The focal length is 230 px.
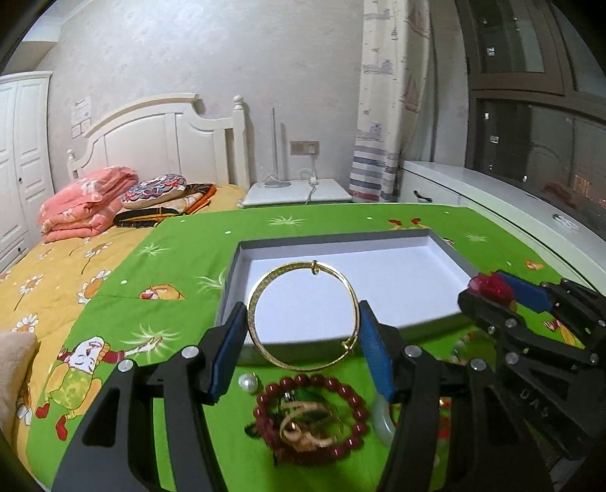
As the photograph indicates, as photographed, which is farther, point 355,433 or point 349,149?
point 349,149

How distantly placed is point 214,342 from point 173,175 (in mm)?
1282

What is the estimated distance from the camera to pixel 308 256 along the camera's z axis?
0.326 metres

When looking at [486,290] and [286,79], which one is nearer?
[486,290]

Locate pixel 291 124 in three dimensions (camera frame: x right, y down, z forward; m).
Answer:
(-0.066, -0.756, 1.274)

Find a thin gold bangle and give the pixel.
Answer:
(303, 316)

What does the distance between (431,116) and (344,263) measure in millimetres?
977

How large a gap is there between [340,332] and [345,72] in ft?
4.940

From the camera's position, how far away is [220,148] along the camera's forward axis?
4.155 feet

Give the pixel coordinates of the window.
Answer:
[530, 125]

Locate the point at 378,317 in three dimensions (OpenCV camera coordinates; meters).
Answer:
(0.078, 0.070, 0.224)

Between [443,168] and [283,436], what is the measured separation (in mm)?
1024

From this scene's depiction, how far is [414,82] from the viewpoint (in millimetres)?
710

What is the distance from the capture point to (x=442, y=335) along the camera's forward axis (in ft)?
0.633

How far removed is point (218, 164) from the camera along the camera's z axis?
1.314 meters

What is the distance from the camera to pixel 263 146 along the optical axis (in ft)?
4.345

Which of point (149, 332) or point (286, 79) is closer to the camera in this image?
point (149, 332)

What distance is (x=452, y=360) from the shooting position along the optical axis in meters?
0.160

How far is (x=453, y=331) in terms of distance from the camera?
0.641 ft
